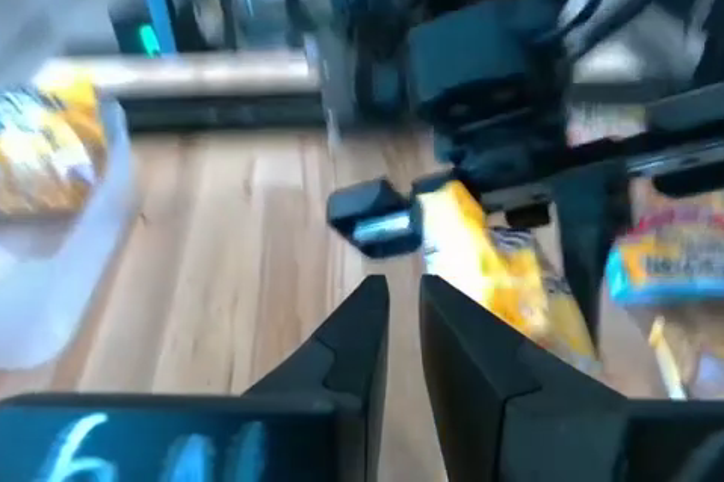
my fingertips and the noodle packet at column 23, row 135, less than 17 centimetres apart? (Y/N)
N

